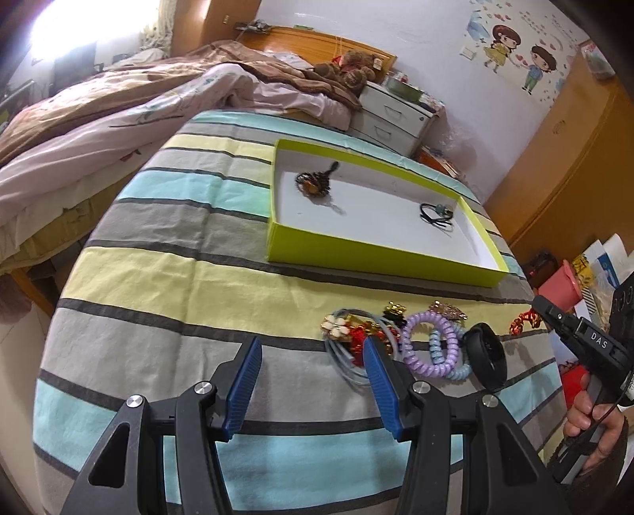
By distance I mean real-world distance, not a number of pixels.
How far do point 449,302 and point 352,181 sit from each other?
0.177 metres

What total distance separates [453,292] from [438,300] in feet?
0.101

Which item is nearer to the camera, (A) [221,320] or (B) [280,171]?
(A) [221,320]

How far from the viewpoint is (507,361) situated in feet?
0.620

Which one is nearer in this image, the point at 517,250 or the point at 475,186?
the point at 517,250

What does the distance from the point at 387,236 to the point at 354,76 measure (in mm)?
1246

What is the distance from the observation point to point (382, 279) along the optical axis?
0.195 m

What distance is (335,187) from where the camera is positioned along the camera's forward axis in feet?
0.833

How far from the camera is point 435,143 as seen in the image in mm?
1302

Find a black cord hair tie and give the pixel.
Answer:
[436, 212]

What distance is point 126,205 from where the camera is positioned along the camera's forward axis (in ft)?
0.502

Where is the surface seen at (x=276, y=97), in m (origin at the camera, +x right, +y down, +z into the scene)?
(-0.143, -0.675, 0.726)

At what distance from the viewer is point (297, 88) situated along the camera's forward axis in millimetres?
824

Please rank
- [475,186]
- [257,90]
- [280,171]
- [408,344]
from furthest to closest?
[475,186] → [257,90] → [280,171] → [408,344]

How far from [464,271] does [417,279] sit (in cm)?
5.2

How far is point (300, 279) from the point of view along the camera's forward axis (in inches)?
6.65

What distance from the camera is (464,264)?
0.194 metres

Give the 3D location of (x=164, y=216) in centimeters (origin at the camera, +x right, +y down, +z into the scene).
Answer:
(-11.5, -4.7, 15.7)
